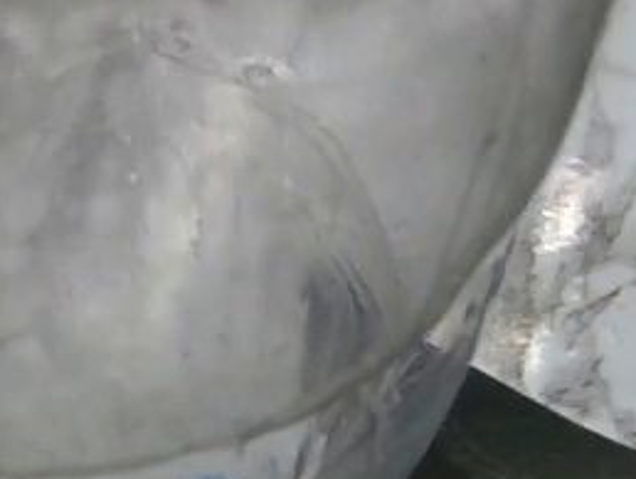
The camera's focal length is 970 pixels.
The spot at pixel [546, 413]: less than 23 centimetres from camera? Yep.
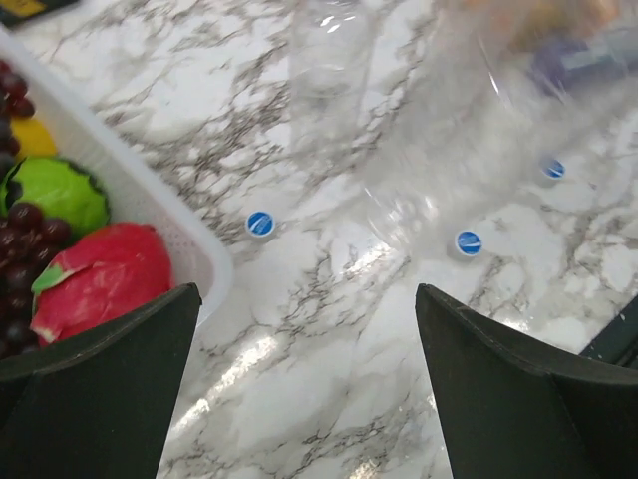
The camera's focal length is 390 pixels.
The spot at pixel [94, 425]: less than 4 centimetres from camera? Nope.
